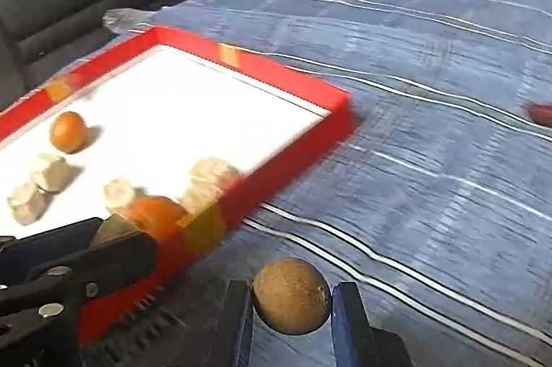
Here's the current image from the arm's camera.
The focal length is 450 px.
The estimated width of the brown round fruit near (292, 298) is 2.0 centimetres.
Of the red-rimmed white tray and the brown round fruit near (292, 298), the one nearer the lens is the brown round fruit.
